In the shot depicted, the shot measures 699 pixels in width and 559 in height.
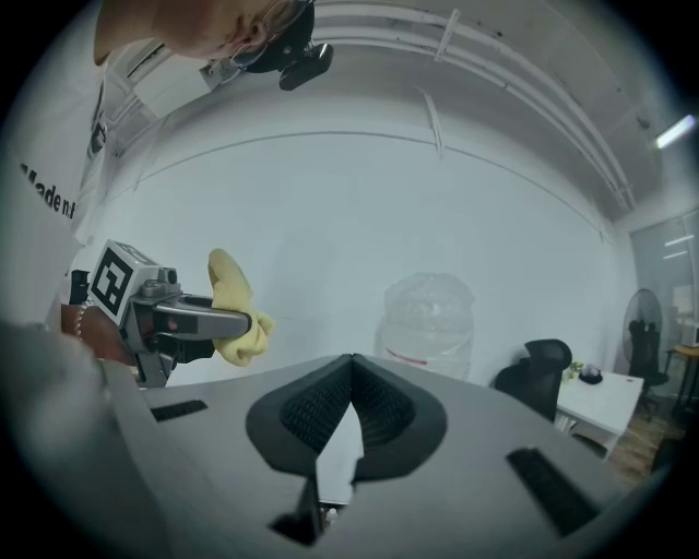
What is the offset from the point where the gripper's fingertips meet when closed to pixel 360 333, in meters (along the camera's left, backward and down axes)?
(-0.043, -0.474, 0.150)

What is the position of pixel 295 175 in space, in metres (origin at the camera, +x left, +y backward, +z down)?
(0.253, -0.662, -0.467)

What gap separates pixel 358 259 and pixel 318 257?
0.15 metres

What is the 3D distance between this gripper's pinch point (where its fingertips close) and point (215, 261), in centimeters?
20.0

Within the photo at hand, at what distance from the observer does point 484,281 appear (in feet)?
1.99

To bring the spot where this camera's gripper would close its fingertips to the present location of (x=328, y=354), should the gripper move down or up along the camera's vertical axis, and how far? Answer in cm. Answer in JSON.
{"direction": "down", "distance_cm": 23.0}

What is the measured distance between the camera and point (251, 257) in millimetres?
619

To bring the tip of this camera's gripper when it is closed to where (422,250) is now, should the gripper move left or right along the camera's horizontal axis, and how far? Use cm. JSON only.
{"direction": "right", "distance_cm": 29.1}

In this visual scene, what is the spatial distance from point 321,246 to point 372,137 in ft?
2.10

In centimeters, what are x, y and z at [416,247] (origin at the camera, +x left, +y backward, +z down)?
(-26.2, -62.5, -12.1)

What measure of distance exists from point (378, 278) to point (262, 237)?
0.50m

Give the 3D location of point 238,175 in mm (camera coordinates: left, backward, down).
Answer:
(571, -664, -522)

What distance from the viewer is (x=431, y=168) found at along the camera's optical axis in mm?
669

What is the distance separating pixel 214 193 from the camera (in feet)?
2.15

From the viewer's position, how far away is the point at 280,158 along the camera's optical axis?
0.67 m

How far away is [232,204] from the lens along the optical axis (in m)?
0.65

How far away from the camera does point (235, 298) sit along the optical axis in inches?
7.14

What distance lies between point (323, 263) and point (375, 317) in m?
0.28

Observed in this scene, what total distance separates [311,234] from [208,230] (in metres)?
0.53

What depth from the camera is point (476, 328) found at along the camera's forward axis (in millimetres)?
575

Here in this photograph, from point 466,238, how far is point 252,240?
0.92 m

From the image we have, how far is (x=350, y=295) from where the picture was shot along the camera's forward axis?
601 millimetres
